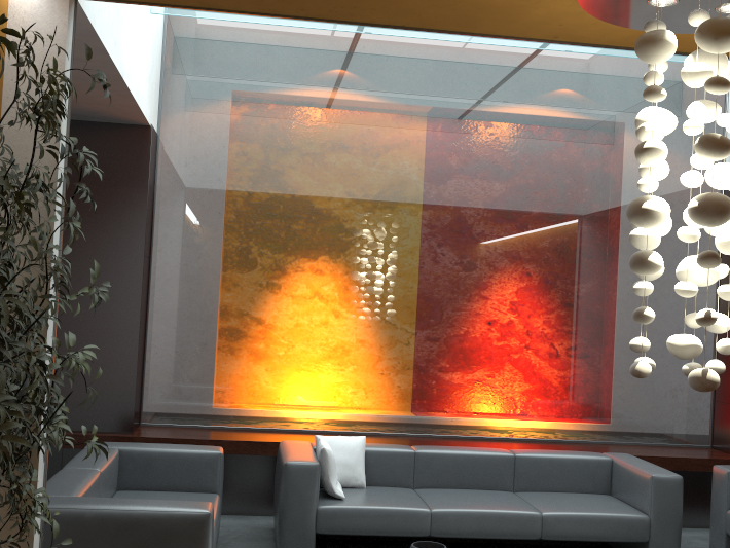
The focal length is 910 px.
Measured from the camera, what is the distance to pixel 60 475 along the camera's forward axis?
501cm

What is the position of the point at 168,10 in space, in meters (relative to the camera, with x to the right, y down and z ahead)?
(-1.45, -1.93, 6.70)

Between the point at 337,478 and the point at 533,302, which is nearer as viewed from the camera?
the point at 337,478

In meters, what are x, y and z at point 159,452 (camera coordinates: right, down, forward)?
(-1.37, 1.20, 6.08)

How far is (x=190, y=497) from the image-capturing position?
19.4ft

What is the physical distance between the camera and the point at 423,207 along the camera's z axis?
7842 mm

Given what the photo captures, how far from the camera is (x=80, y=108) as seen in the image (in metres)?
6.58

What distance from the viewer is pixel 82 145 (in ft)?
23.1

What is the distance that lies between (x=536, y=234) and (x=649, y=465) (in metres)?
2.30

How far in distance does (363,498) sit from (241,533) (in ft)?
3.43

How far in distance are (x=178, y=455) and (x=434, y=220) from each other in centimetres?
306

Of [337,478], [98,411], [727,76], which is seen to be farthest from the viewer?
[98,411]

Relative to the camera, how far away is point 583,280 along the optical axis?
8008 millimetres

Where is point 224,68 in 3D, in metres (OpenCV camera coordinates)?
(-1.18, -1.73, 7.66)

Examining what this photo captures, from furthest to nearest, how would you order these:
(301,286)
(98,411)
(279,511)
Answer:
(301,286) > (98,411) > (279,511)

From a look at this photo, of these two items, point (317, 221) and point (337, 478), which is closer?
point (337, 478)

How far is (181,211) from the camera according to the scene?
759 cm

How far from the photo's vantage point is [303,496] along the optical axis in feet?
19.3

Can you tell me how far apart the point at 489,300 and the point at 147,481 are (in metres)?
3.33

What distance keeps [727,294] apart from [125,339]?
491cm

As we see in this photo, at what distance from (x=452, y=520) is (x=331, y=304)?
2.36 metres

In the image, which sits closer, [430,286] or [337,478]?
[337,478]

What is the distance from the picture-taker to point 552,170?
26.2 feet
